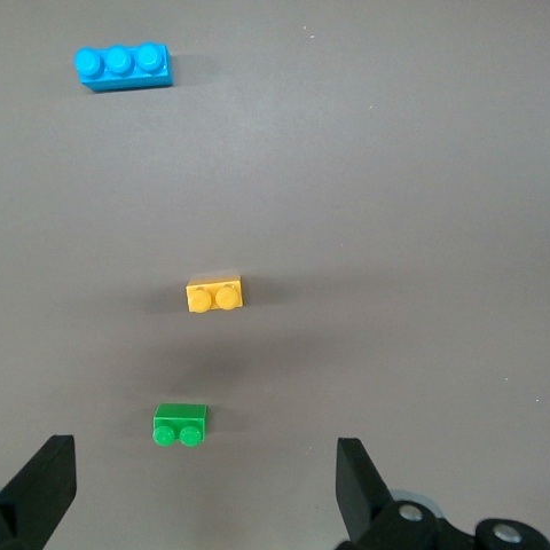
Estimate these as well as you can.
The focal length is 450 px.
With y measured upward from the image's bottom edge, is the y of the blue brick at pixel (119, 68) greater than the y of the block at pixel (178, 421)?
yes

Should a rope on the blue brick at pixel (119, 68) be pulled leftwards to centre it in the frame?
no

